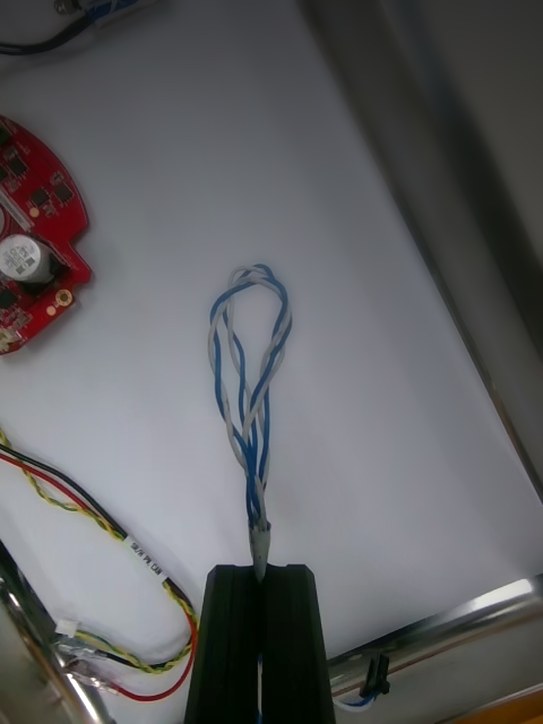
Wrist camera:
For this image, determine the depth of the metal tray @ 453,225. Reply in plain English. That's 0.149 metres.
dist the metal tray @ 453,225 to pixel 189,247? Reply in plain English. 0.094 metres
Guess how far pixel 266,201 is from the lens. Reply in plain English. About 0.165 metres.
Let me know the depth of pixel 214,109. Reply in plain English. I'd estimate 0.161 metres.
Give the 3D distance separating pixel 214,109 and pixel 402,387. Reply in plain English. Roughly 0.125 metres.
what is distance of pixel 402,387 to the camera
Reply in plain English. The depth is 0.173 metres.
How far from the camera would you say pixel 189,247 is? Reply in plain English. It's about 0.169 metres away.
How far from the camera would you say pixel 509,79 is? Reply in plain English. Pixel 509,79 sits about 0.157 metres away.
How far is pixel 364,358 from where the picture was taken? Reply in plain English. About 0.172 metres.
